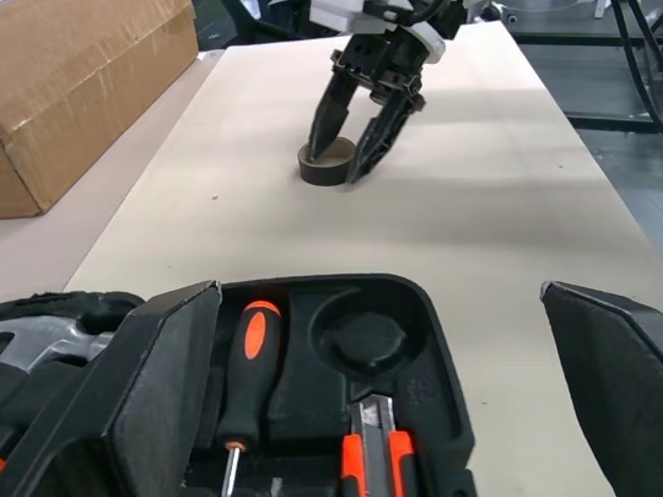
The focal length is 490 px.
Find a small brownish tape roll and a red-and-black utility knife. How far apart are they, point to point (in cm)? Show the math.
Small brownish tape roll: at (325, 163), depth ≈ 38.4 cm
Red-and-black utility knife: at (371, 462), depth ≈ 18.2 cm
Difference in the image plane ≈ 16.0 cm
Depth difference = 38.4 - 18.2 = 20.2 cm
Straight-line distance = √(difference in the image plane² + depth difference²) = √(16.0² + 20.2²) = 25.8 cm
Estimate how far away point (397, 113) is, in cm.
34.9
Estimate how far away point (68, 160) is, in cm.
42.1
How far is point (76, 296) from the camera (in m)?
0.27
